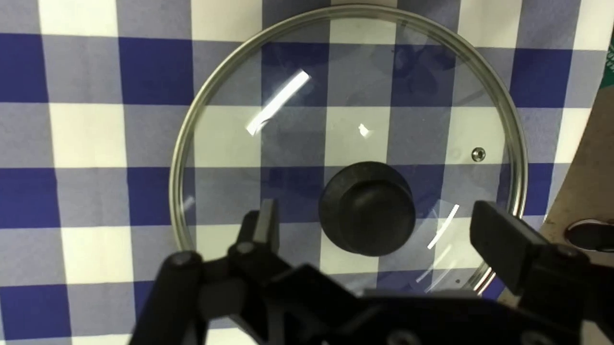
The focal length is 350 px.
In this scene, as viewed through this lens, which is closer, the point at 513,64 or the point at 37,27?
the point at 37,27

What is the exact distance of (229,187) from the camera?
0.807 feet

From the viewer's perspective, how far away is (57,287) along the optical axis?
24.8 cm

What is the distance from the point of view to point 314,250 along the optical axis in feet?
0.858

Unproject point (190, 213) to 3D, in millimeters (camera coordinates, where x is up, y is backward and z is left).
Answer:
(-28, -247, 82)

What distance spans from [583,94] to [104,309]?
38.1 cm

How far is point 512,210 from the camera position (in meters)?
0.264

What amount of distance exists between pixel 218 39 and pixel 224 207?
113 mm

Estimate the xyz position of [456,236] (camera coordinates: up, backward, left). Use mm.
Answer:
(-48, -270, -114)

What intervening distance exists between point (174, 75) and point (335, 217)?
0.138 metres

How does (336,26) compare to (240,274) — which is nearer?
(240,274)

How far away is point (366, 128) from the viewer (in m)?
0.247

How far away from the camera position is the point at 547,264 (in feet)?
0.349

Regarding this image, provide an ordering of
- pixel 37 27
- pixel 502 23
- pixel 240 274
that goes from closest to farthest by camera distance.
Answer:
pixel 240 274 → pixel 37 27 → pixel 502 23

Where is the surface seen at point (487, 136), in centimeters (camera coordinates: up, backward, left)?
(2.7, -25.6, -13.1)

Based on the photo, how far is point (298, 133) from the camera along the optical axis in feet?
0.798

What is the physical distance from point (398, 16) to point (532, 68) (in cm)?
10.6

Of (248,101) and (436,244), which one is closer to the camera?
(248,101)

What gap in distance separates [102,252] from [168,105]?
11.4 centimetres

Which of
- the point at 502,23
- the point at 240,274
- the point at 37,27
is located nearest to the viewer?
the point at 240,274

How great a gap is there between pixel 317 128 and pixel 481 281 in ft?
0.576

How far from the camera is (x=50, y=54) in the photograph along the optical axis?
22.0cm

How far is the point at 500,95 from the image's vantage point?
24.7 cm
